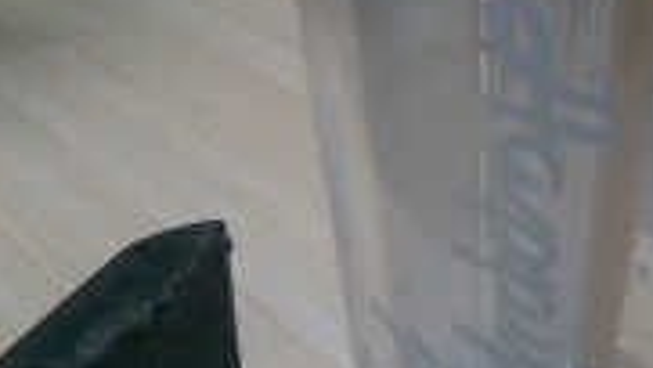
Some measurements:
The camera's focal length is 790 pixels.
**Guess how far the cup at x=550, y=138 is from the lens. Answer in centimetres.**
9.8

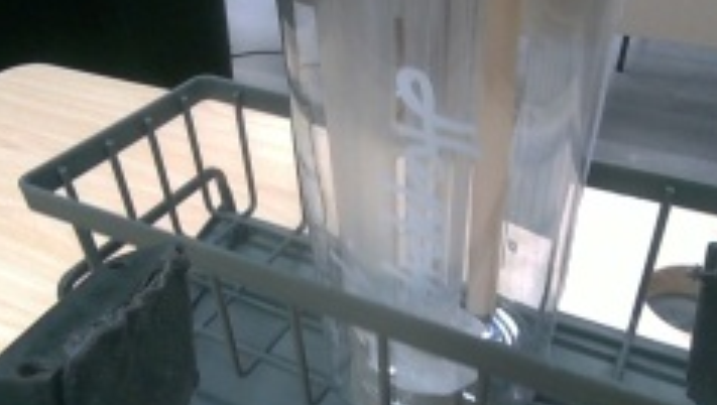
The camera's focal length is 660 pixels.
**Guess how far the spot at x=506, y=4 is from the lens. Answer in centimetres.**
11.9

